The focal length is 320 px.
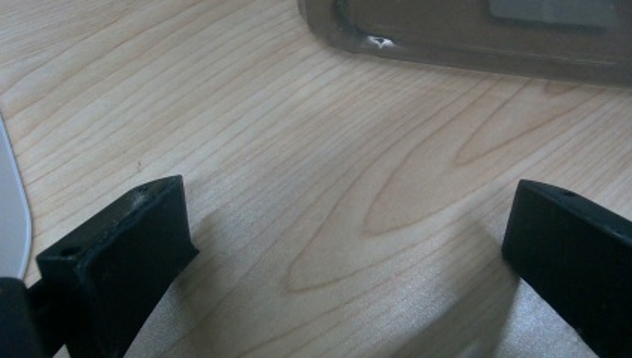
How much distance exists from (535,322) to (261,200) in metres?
0.09

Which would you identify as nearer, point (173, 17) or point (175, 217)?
point (175, 217)

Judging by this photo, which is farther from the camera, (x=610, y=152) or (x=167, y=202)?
(x=610, y=152)

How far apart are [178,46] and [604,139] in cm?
16.4

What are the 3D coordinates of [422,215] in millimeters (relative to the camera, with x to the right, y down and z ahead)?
(34, 11, 102)

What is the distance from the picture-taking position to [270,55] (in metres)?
0.13

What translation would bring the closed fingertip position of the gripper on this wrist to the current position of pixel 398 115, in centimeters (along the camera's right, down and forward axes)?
(2.0, -3.1, 0.4)

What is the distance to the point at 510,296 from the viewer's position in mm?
92

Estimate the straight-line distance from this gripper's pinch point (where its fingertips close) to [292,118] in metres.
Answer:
0.03

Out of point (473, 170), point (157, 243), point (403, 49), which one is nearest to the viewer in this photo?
point (157, 243)

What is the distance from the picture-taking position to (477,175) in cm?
10.8

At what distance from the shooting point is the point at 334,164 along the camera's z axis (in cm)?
10.9

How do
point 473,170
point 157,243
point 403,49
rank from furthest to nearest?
1. point 403,49
2. point 473,170
3. point 157,243

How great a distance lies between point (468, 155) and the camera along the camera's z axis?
0.11m

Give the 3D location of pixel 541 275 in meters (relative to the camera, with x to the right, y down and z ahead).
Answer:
(0.052, 0.022, 0.074)

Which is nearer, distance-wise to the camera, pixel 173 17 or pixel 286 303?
pixel 286 303

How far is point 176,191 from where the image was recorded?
80 millimetres

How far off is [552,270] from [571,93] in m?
0.09

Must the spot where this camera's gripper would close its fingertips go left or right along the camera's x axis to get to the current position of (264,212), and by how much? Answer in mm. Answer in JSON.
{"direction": "left", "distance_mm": 26}

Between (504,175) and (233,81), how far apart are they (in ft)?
0.34

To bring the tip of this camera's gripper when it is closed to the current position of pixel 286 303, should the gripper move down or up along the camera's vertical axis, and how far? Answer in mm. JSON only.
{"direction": "down", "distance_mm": 28}

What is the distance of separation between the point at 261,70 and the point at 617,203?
0.13 meters

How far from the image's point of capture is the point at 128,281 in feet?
0.21

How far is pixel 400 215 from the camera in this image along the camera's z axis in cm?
10.2

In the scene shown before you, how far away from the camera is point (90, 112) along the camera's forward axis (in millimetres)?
118

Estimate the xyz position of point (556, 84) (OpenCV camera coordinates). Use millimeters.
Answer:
(93, -37, 124)

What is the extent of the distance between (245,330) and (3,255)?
7.7 cm
